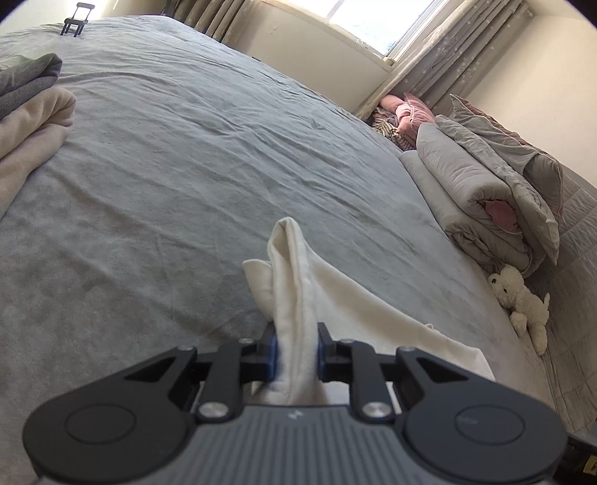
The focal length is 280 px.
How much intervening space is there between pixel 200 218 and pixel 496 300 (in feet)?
2.541

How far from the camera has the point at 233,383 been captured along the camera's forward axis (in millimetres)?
73

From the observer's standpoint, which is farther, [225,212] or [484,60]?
[484,60]

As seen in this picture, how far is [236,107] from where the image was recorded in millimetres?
492

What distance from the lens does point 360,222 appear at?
43.2 centimetres

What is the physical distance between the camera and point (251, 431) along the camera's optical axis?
0.053 m

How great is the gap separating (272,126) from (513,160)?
0.813m

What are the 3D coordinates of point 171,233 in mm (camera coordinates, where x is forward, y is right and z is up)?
(211, -101, 24)

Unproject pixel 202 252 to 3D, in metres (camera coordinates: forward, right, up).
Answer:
(0.218, -0.074, 0.009)

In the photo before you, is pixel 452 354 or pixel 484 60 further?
pixel 484 60

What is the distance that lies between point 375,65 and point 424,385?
8.460 feet

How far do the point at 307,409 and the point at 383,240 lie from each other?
40.2cm

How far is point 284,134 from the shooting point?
51.0 centimetres

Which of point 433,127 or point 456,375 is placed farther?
point 433,127

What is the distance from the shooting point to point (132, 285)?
0.538ft

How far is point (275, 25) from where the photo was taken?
1.697 metres

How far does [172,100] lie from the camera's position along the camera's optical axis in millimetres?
369

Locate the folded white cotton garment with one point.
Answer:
(299,298)
